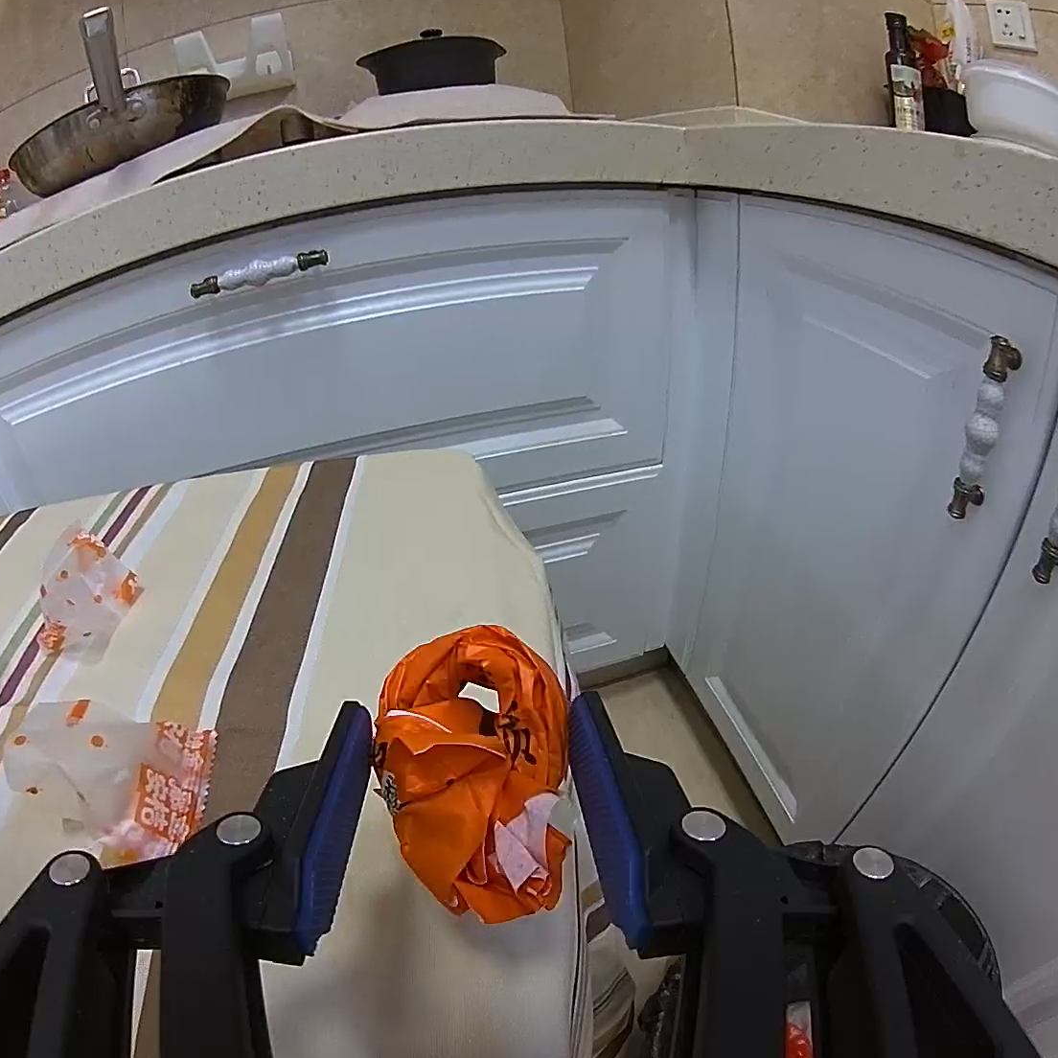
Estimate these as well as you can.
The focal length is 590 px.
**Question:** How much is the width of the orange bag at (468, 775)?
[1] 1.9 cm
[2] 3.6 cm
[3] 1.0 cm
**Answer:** [2]

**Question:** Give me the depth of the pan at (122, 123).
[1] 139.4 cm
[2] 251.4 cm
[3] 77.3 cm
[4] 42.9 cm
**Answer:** [4]

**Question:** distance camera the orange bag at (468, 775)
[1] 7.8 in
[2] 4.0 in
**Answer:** [2]

